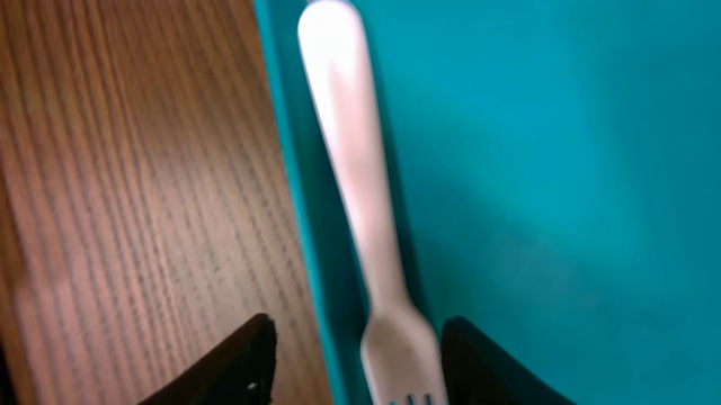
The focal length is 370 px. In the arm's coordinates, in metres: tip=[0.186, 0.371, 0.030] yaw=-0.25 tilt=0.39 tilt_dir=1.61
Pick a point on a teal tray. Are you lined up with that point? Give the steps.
Teal tray: at (549, 96)
Spot straight below the gripper: (367, 299)
Gap right in the picture ≈ 0.059 m
Gap up in the picture ≈ 0.069 m
Picture right, in the arm's axes = (cos(yaw), sin(yaw)) = (cos(-0.25), sin(-0.25)) = (0.969, -0.247)
Picture up, in the arm's axes = (-sin(yaw), cos(yaw)) = (0.247, 0.969)
Move = gap right × picture right + gap up × picture up = 0.059 × (0.969, -0.247) + 0.069 × (0.247, 0.969) = (0.074, 0.052) m
Goal = tip + move = (0.186, 0.371) + (0.074, 0.052) = (0.260, 0.423) m
Distance to move = √(0.074² + 0.052²) = 0.090 m
Lined up (within 0.02 m)? 0.090 ≥ 0.02, so no
